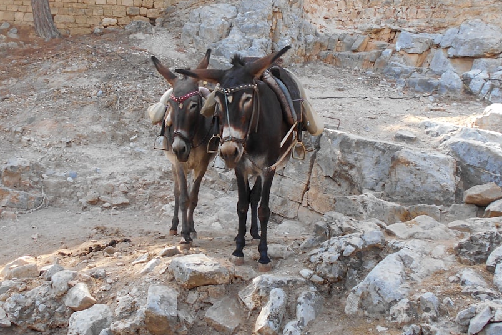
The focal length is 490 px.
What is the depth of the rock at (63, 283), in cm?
393.8
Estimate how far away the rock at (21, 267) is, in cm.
419.5
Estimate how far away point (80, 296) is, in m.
3.744
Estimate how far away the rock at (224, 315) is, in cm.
357.8
